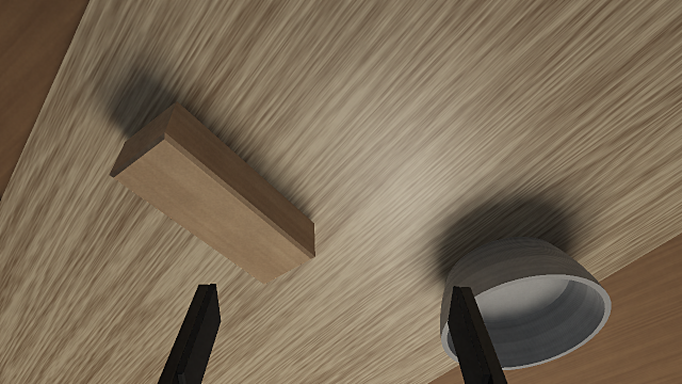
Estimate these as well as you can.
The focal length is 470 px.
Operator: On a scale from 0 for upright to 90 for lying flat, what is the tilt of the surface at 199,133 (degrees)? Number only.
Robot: 0
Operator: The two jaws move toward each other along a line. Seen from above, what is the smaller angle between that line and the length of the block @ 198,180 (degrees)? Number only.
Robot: 53
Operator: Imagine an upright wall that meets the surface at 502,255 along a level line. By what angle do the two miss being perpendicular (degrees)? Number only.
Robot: 71
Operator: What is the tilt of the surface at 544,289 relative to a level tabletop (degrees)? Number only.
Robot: 0
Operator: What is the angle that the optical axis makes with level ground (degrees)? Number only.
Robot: 49
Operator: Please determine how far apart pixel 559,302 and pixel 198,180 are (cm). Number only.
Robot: 18.9
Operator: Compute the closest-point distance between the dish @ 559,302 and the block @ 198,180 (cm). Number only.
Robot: 6.7
